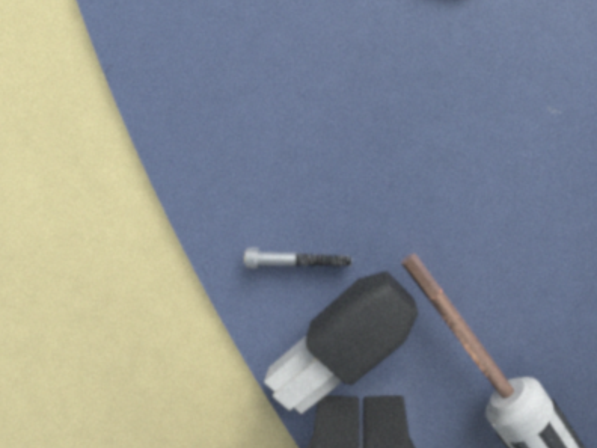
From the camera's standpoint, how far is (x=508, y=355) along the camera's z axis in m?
0.106

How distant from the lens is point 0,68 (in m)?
0.109

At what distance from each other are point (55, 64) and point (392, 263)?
9.7cm

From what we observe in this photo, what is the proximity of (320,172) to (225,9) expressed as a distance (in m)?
0.042

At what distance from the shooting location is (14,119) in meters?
0.111

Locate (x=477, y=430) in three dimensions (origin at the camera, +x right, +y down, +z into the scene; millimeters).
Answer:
(46, 55, 111)

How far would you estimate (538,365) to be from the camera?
0.105 m

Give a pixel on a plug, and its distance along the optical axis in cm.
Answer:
[344, 341], 9.4 cm

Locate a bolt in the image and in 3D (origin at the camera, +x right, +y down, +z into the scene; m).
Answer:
(293, 258), at (-0.001, 0.007, 0.103)

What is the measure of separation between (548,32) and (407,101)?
36 mm

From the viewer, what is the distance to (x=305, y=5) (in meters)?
0.094

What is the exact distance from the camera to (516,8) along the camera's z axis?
0.088 m

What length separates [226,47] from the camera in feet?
0.323

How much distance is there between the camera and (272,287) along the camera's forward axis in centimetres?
10.9

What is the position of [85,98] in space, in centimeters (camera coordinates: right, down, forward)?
(-5.3, -3.0, 10.7)

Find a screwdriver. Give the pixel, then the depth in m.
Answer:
[523,412], 0.093 m
